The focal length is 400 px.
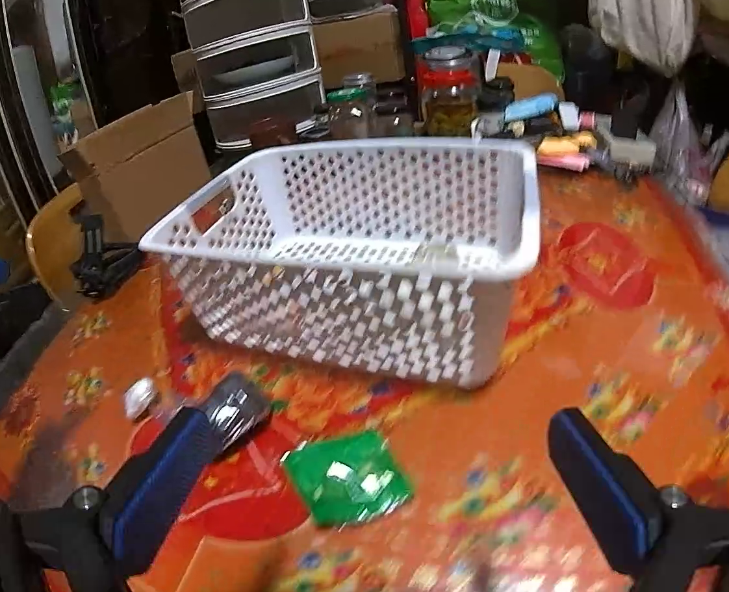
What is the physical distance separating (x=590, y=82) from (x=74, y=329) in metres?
1.328

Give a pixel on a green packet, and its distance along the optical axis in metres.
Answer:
[349, 475], 0.238 metres

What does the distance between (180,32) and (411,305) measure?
134.6 centimetres

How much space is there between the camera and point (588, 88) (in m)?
0.915

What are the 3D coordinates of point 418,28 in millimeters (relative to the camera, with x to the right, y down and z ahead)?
(151, -789, 982)

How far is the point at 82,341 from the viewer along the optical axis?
0.416m

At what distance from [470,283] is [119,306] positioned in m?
0.462

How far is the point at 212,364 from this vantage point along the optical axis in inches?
14.11

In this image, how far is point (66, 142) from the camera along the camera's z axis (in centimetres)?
151.7

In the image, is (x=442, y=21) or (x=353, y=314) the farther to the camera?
(x=442, y=21)

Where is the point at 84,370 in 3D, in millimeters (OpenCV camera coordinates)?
(-327, 86, 376)

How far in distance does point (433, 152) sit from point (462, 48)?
0.388 meters

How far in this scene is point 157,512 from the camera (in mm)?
74

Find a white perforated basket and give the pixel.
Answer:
(358,251)

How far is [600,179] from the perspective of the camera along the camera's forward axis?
0.530m

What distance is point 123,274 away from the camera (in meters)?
0.500

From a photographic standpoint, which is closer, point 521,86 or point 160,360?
point 160,360

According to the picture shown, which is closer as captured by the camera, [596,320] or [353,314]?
[353,314]

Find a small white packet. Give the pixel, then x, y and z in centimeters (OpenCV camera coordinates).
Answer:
[141, 397], at (-19.7, 8.9, 30.4)

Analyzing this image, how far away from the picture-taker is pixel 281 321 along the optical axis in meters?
0.291
